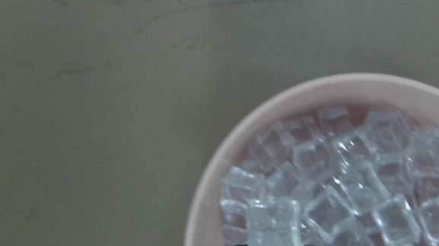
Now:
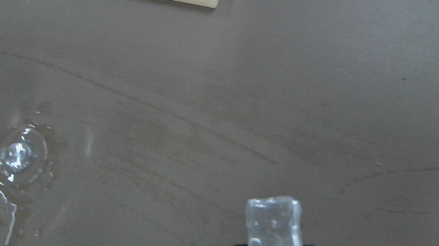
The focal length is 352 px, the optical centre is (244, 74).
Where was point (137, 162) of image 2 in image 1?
out of view
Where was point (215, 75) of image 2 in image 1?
out of view
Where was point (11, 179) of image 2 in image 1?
out of view
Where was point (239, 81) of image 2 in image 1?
out of view
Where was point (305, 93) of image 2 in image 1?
out of view
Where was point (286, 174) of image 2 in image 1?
[79, 15]
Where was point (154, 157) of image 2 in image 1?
out of view
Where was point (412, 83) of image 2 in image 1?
out of view
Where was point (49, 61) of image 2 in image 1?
out of view
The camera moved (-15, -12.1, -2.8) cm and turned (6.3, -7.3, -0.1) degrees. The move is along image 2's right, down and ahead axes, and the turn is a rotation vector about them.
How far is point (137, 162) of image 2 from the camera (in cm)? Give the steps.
In image 1: out of view, so can't triangulate
Depth by eye ≈ 39.5 cm
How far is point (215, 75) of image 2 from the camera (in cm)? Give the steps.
In image 1: out of view, so can't triangulate
Depth by eye ≈ 41.0 cm
